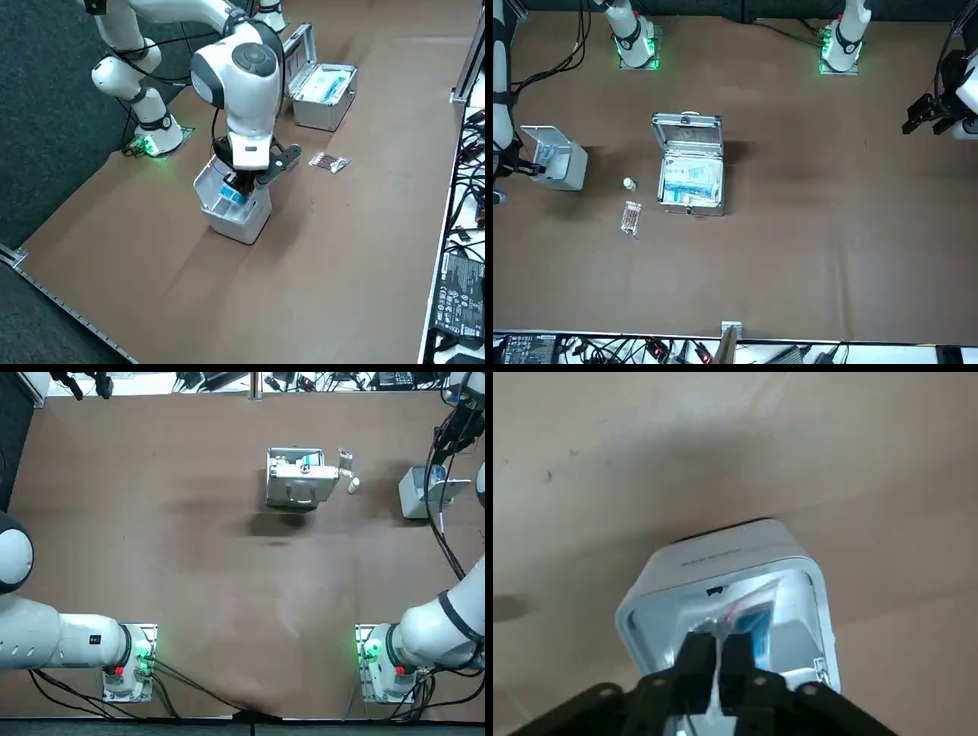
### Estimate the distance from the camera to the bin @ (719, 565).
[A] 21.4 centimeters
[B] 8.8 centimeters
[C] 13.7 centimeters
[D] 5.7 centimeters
[A]

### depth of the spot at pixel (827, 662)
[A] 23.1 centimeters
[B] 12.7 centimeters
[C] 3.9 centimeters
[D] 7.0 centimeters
[A]

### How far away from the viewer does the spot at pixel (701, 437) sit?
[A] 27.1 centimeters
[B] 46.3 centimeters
[A]

